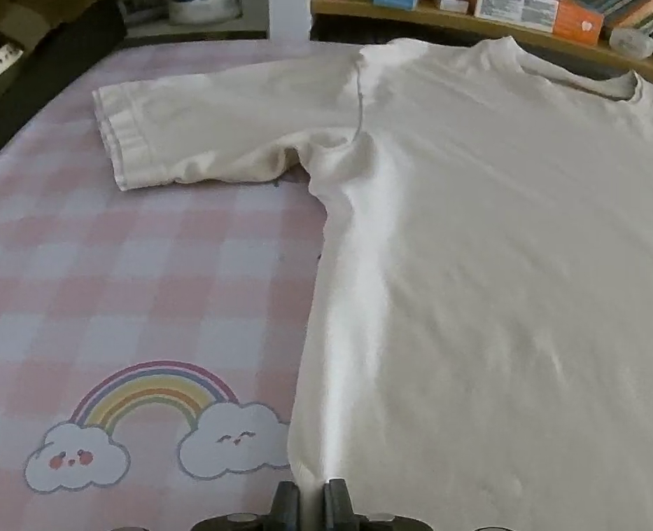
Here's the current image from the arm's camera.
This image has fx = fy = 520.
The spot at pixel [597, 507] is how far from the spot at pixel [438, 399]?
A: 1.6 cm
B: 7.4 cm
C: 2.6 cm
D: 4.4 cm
B: 7.4 cm
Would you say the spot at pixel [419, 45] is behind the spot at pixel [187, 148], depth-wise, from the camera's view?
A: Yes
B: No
A: Yes
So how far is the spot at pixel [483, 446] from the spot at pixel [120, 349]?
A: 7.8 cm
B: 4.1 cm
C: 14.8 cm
C: 14.8 cm
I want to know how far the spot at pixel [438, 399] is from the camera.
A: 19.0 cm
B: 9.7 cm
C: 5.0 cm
A: 19.0 cm
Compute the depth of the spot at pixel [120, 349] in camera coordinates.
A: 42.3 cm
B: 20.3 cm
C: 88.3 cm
B: 20.3 cm
